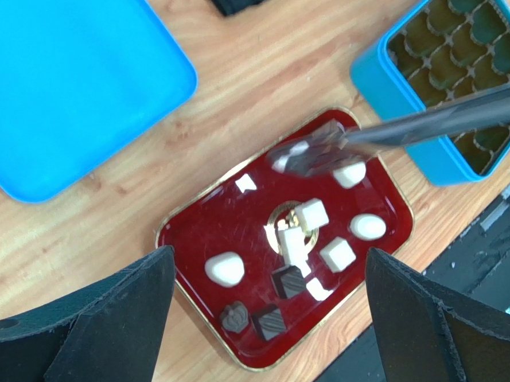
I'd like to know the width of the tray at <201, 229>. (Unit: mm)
About 238mm across.

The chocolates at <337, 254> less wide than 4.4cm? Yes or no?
Yes.

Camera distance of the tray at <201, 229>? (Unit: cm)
I'd say 34.0cm.

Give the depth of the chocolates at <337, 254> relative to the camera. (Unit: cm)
Estimated at 37.0cm.

